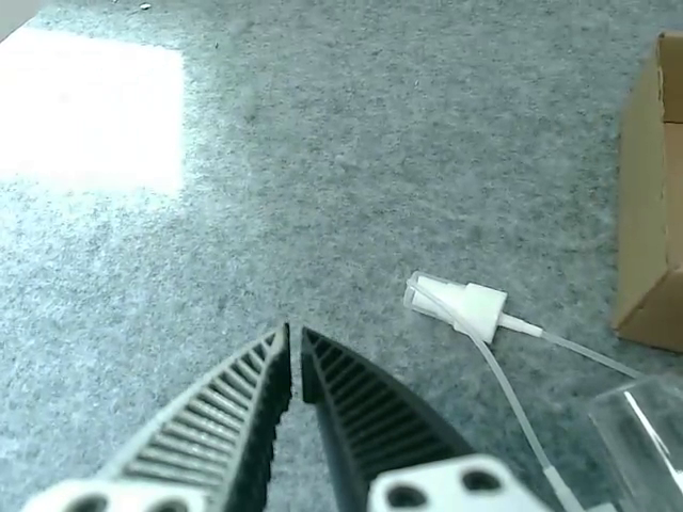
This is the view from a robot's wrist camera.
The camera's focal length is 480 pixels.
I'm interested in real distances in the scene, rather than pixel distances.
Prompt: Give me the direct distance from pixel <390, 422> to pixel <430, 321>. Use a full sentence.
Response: The direct distance between pixel <390, 422> and pixel <430, 321> works out to 133 millimeters.

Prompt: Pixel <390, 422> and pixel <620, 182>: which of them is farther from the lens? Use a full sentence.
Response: Measured from the camera, the farther of pixel <390, 422> and pixel <620, 182> is pixel <620, 182>.

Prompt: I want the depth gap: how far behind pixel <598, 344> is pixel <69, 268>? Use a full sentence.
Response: Taking pixel <598, 344> as the reference, pixel <69, 268> is farther away by 56 millimeters.

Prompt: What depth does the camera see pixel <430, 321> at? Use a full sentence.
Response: The depth of pixel <430, 321> is 221 millimeters.

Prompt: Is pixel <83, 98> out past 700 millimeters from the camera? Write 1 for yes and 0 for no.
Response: 0

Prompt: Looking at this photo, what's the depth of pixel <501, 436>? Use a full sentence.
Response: Pixel <501, 436> is at a depth of 190 millimeters.

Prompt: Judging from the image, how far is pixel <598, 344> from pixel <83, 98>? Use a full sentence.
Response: A straight line from pixel <598, 344> to pixel <83, 98> would be 364 millimeters long.

